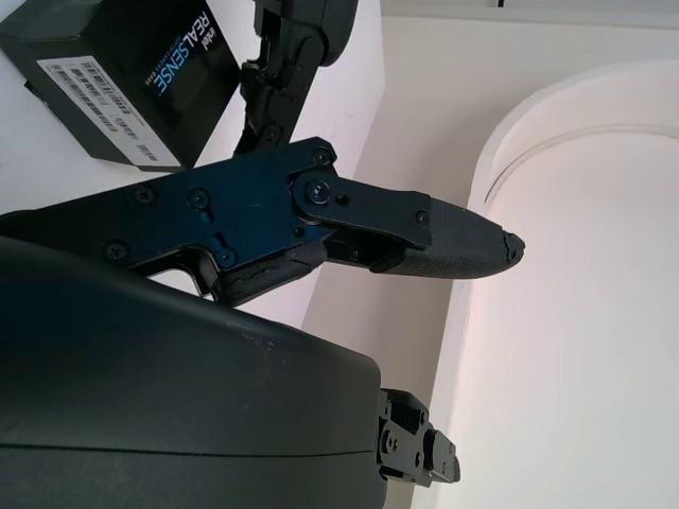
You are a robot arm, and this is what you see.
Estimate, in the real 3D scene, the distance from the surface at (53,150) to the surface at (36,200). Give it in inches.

Best guess: 1.2 in.

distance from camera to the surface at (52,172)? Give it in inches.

Looks like 9.1 in.

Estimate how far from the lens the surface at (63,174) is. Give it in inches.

The camera is 9.4 in from the surface at (63,174).

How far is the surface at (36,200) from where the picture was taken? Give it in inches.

I'd estimate 8.9 in.

